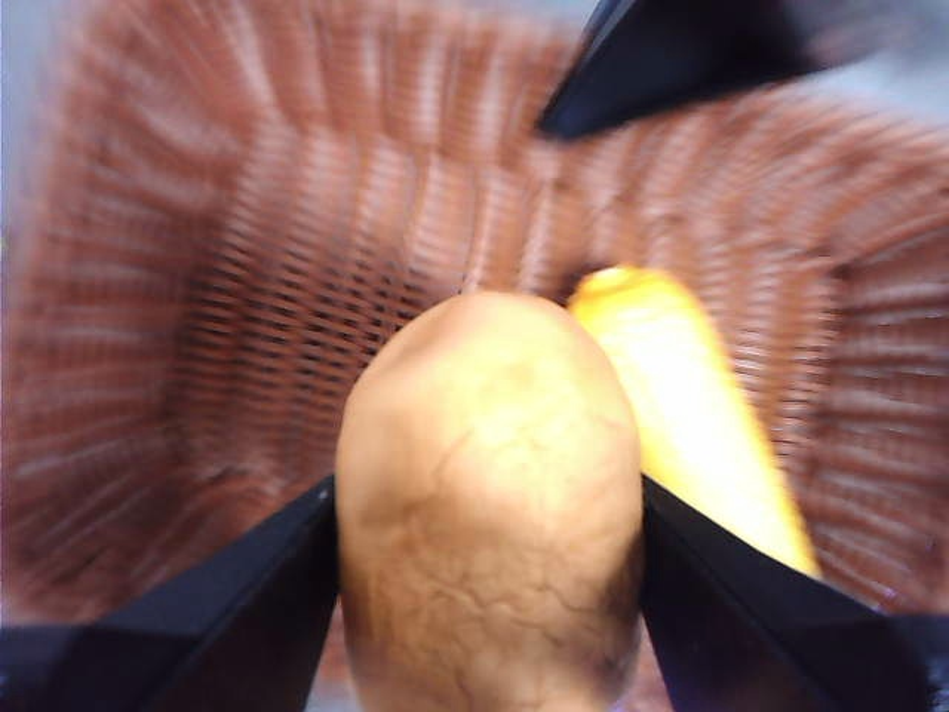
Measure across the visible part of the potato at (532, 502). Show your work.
Physical size: about 4.8 cm
Endpoints: (337, 502), (641, 502)
Size in the image = 641 - 337 = 304 px
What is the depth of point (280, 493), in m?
0.227
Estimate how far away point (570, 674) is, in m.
0.093
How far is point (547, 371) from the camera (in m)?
0.098
